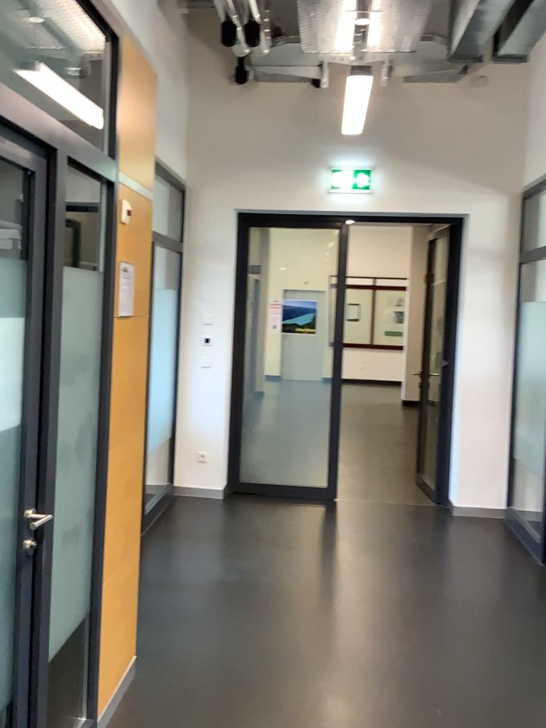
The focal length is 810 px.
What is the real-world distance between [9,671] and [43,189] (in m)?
1.34

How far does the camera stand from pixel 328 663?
3.76 metres

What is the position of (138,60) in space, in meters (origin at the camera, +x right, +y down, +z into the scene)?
(-0.52, -1.18, 3.07)

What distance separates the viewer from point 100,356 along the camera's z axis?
281 cm

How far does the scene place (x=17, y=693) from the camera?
2.28 metres

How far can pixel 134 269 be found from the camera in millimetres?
3110

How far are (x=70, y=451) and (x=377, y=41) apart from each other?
3.31 meters

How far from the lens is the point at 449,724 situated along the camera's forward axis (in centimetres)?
329

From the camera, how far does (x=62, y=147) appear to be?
2.29 metres

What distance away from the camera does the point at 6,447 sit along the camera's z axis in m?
2.11

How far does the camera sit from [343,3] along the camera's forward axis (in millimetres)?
4080

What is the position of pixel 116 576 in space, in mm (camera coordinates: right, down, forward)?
(-594, 800, 3073)

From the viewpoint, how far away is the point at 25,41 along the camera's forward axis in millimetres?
3254

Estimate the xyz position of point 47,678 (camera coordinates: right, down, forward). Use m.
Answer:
(-0.74, 1.03, 2.68)

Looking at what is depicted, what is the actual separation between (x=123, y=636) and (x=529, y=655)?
6.50ft

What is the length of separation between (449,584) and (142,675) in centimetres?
211
